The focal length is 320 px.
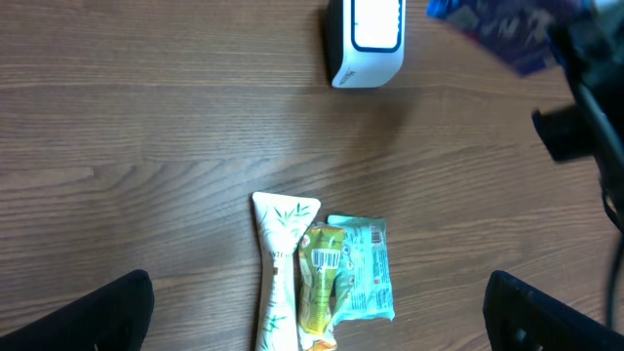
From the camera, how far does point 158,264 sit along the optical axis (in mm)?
337

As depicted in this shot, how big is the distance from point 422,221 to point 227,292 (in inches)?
11.23

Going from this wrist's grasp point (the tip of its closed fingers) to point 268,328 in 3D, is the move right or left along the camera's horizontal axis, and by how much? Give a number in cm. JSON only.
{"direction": "left", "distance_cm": 4.5}

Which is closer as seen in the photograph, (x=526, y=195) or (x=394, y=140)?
(x=394, y=140)

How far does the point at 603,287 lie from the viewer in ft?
1.930

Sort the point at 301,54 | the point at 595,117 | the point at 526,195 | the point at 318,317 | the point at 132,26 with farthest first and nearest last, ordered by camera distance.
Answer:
the point at 526,195
the point at 301,54
the point at 132,26
the point at 318,317
the point at 595,117

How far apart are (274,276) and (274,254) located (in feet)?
0.075

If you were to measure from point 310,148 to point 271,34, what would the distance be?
15.9 cm

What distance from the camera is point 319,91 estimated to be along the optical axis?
0.431m

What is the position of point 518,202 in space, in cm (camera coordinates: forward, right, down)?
(53.7, 35.1, 4.4)

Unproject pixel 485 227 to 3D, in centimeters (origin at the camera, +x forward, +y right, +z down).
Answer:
(50.4, 27.5, 8.2)

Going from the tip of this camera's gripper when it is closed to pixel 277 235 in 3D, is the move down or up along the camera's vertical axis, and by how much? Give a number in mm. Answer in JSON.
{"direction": "down", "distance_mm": 32}

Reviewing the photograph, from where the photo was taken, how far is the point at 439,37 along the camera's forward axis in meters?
0.521

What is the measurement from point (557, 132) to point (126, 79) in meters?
0.404

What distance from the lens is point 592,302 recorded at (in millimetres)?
573

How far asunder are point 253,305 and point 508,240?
423mm

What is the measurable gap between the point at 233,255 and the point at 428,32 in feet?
1.494

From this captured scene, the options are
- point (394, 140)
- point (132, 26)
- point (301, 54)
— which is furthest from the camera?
point (394, 140)

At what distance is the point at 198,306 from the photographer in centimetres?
34.5

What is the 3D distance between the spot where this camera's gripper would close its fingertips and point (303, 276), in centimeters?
26.7

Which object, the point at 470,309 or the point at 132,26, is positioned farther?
the point at 470,309

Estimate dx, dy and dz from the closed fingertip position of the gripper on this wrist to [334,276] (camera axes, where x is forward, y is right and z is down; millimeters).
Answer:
(254, 25, 76)

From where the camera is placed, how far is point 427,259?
45.8cm

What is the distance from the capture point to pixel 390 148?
1.507ft

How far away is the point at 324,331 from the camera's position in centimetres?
33.9

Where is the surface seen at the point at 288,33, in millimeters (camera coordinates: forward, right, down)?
(425, -34, -192)

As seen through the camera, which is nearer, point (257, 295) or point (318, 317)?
point (318, 317)
